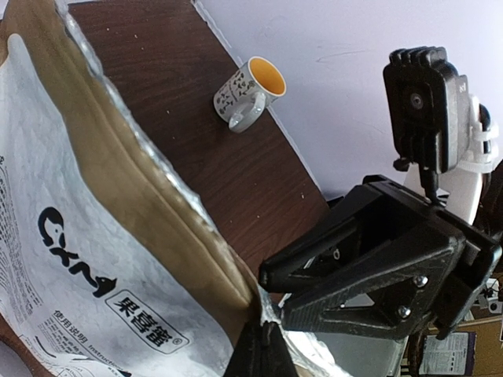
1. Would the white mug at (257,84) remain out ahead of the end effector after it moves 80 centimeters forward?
nope
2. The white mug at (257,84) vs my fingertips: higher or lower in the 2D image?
higher
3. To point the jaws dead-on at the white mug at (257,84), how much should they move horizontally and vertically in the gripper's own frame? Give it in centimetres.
left 0.7 centimeters, then up 8.6 centimeters
